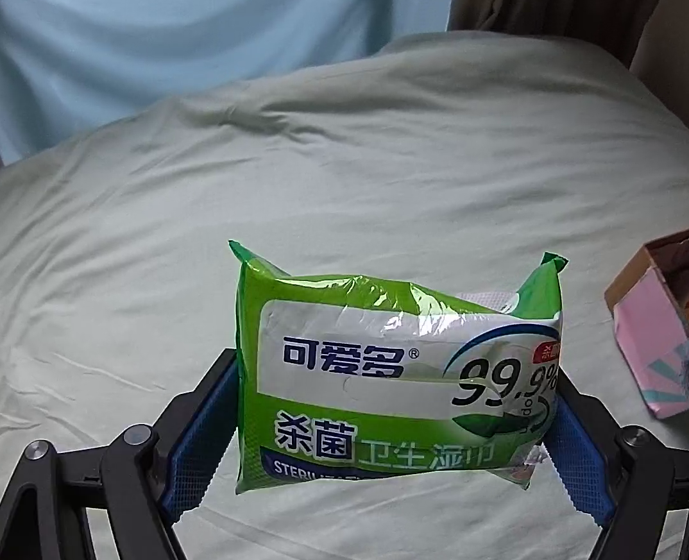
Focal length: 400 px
Is it the case that the spot at (203, 129) is closer to the camera than the spot at (133, 246)? Reply YES or NO. NO
Tell me which of the spot at (500, 422) and the spot at (190, 388) sits nearer to the lens. The spot at (500, 422)
Give the depth of the spot at (126, 280) relative to the camera. Use m. Approx. 0.419 m
